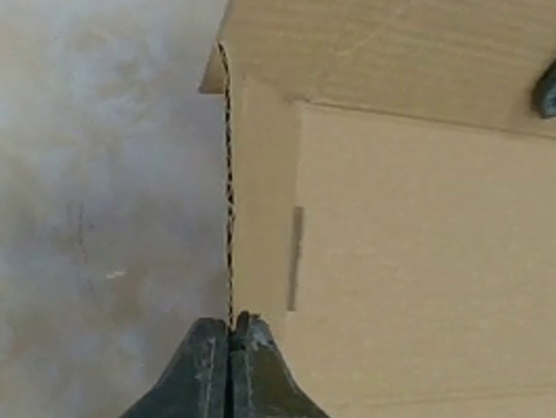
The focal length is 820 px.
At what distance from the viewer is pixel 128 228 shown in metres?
0.307

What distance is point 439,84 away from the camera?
0.836 feet

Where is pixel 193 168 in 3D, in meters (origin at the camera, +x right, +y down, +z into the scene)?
(-0.034, -0.016, 0.327)

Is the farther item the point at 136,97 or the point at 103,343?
the point at 136,97

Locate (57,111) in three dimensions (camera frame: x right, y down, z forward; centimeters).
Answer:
(-8.5, -3.7, 31.0)

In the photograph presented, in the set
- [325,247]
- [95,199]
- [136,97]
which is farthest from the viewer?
[136,97]

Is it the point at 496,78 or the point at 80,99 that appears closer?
the point at 496,78

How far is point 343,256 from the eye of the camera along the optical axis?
248mm

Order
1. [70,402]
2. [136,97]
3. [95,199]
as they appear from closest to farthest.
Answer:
[70,402], [95,199], [136,97]

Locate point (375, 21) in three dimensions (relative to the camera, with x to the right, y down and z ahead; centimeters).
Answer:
(2.7, -5.3, 23.5)

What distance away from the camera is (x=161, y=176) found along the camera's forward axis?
1.049 ft

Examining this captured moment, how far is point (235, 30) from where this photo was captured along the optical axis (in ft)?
0.724

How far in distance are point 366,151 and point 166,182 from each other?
0.323ft

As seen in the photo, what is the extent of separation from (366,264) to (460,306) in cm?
4.2

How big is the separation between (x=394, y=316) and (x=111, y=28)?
6.54 inches

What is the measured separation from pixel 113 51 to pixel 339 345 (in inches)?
6.18

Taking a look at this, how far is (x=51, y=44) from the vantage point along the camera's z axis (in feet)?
1.042

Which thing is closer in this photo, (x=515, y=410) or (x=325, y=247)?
(x=325, y=247)

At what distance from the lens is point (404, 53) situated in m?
0.244

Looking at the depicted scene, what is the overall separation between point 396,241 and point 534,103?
65 millimetres

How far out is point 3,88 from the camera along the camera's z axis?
0.996 ft

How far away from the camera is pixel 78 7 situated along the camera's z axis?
328mm

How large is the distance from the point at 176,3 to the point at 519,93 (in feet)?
0.506
